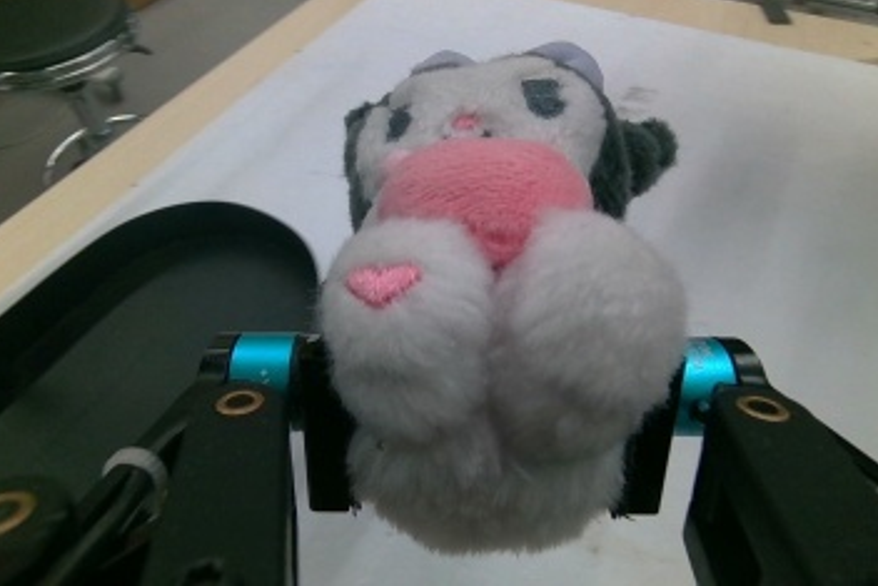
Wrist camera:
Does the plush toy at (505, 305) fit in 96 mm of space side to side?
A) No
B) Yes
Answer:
B)
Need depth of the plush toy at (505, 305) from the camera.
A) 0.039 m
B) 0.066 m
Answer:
B)
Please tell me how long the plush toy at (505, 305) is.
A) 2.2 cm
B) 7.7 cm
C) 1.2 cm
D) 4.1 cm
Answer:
B)
